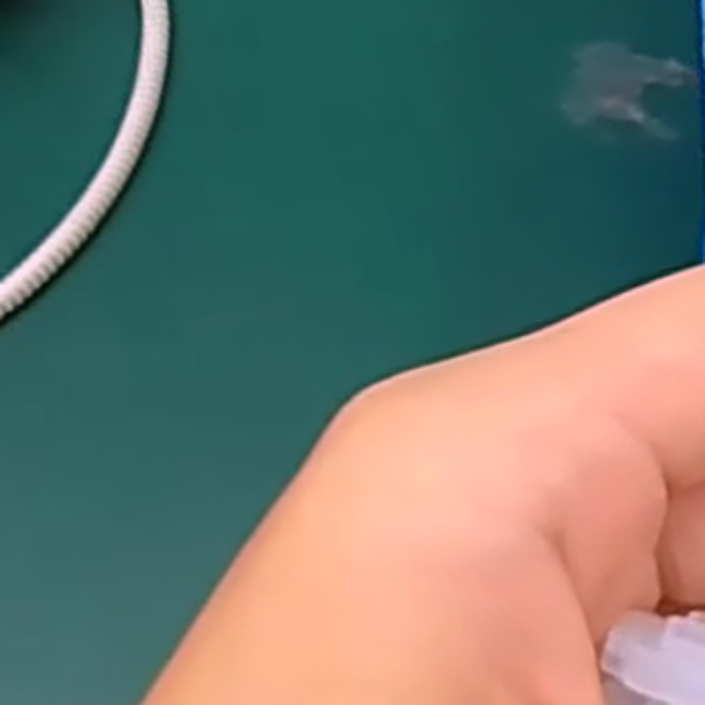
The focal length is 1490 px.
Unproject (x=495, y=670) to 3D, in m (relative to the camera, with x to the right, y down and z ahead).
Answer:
(0.011, 0.024, 0.117)

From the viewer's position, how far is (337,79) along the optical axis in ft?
0.930

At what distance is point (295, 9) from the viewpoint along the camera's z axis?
28.6cm

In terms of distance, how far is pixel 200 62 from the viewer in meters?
0.280

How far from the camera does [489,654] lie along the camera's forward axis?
0.116m

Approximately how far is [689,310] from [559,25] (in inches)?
6.50

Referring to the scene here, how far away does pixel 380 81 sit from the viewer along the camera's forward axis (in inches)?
11.18

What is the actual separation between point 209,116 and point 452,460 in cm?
16.9

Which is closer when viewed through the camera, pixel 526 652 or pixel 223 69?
pixel 526 652

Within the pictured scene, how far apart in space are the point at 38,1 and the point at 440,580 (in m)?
0.203

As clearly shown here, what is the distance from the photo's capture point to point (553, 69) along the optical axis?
28.3 centimetres

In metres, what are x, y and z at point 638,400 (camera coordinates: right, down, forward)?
(0.023, 0.004, 0.125)

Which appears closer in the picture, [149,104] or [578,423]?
[578,423]

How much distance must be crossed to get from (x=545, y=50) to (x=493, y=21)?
1.2cm

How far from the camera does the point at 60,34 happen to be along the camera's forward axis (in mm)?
289

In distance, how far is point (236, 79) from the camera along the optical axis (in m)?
0.280

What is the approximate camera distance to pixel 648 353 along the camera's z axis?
0.417 feet

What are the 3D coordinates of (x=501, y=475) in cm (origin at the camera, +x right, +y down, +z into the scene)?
(1.2, 1.0, 11.9)

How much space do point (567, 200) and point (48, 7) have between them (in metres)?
0.108
